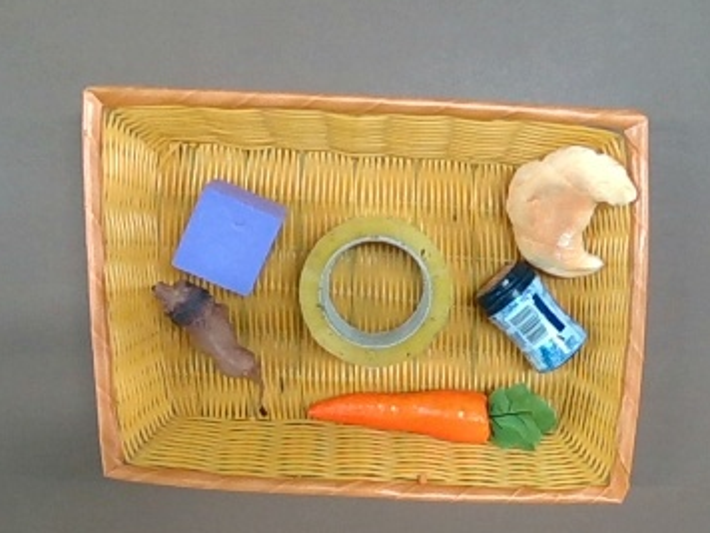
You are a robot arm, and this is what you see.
[INFO] 3D distance between the spot at (320,300) and the spot at (419,422): 12.7 centimetres
[INFO] camera-to-spot at (320,300) distance: 56.6 centimetres
[INFO] range to the spot at (306,190): 60.4 centimetres
